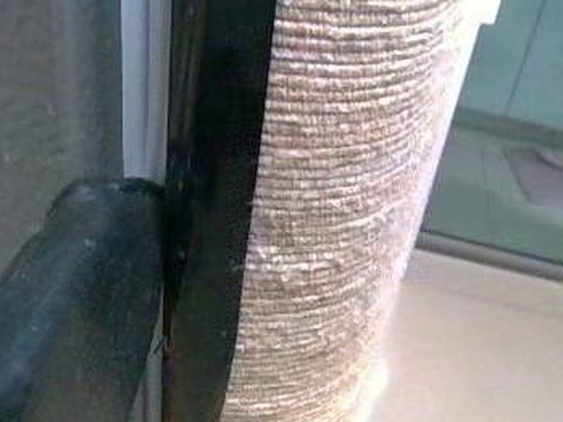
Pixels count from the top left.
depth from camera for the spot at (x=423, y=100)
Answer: Roughly 9.2 centimetres from the viewpoint.
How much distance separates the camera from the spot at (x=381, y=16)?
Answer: That's 7.8 centimetres.
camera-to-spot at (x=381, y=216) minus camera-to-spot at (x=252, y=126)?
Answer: 2.0 centimetres.
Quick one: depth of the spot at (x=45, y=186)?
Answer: It's 9.9 centimetres away.
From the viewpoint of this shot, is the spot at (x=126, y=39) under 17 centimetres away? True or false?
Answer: True.
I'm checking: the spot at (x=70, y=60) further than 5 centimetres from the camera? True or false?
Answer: True.
